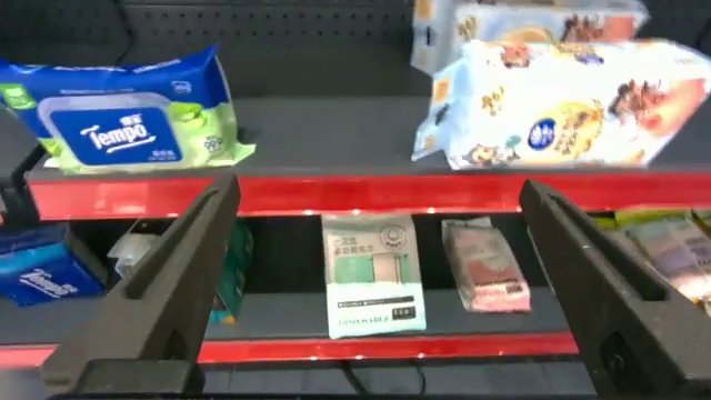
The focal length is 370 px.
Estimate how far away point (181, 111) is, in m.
0.316
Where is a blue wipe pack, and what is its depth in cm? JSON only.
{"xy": [128, 111], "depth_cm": 30.9}
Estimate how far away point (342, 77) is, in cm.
48.8
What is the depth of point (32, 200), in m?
0.358
